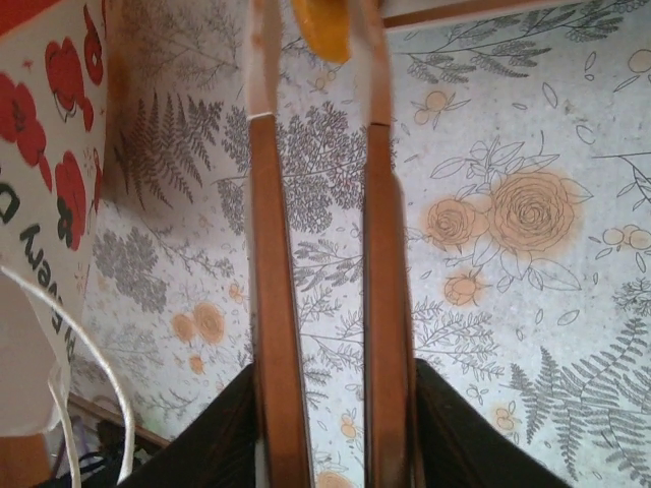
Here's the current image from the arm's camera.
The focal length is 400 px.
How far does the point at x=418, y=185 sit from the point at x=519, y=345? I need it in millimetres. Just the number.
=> 106
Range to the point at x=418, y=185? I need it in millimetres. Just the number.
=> 231
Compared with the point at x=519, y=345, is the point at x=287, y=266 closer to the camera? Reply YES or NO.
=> YES
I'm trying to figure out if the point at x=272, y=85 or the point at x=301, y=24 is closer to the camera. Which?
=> point at x=272, y=85
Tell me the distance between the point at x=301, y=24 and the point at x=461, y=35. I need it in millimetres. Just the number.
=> 82
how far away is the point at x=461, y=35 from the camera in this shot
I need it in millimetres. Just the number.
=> 201
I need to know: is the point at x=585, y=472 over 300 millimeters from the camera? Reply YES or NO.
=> NO
